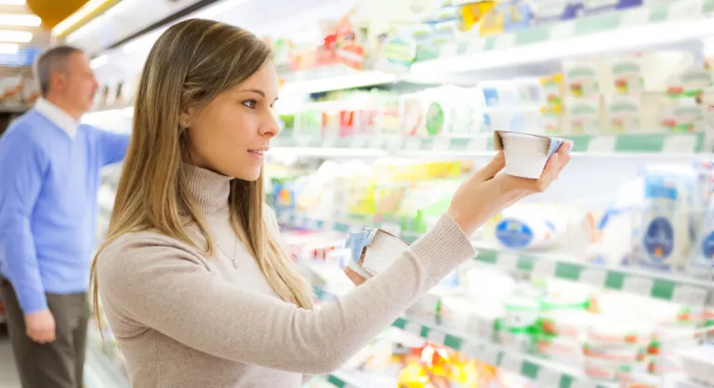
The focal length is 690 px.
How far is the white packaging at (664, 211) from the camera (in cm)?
154.5
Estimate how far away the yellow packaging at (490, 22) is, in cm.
191.2
